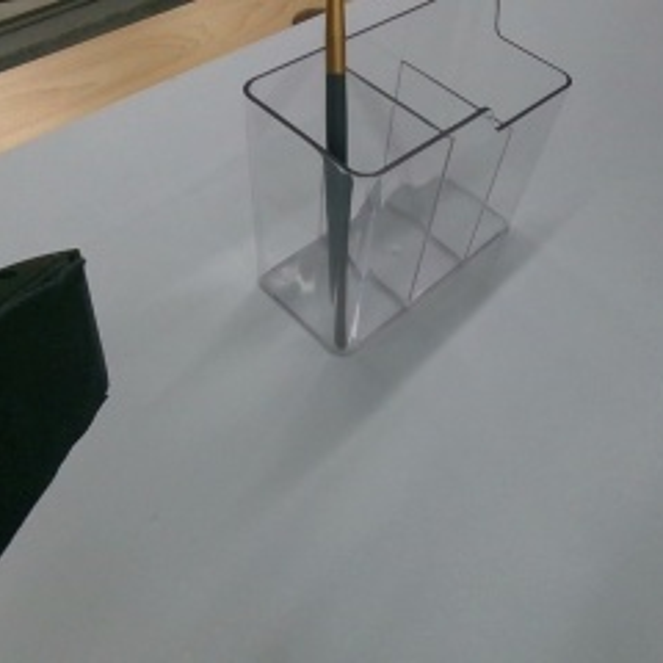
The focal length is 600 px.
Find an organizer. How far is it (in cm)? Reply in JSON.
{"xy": [454, 95], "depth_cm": 24.2}
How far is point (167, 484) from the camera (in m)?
0.22
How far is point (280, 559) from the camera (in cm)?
21.0
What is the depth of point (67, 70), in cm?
39.5
